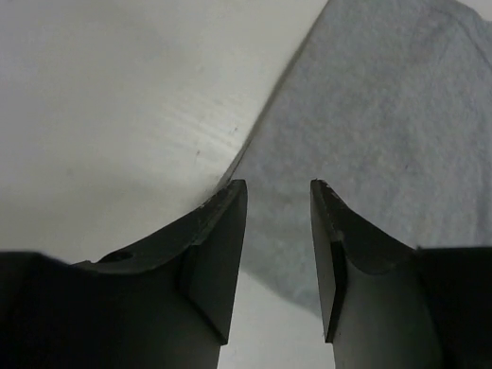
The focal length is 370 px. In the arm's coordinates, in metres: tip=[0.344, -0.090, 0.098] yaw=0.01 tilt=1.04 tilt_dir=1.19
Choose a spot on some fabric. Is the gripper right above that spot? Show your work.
Fabric: pixel (399, 106)
Where the gripper would land: (201, 180)
Error right in the picture: about 0.170 m
Error up in the picture: about 0.058 m
Picture right, in the arm's axes = (cos(yaw), sin(yaw)) = (cos(0.01), sin(0.01)) = (1.000, 0.010)
Picture up, in the arm's axes = (-sin(yaw), cos(yaw)) = (-0.010, 1.000)
Move = error right * picture right + error up * picture up = 0.170 * (1.000, 0.010) + 0.058 * (-0.010, 1.000) = (0.169, 0.060) m
Goal = tip + move = (0.344, -0.090) + (0.169, 0.060) = (0.513, -0.030) m
Distance to move = sqrt(0.169^2 + 0.060^2) = 0.179 m
Lined up (within 0.02 m)? 0.179 >= 0.02, so no
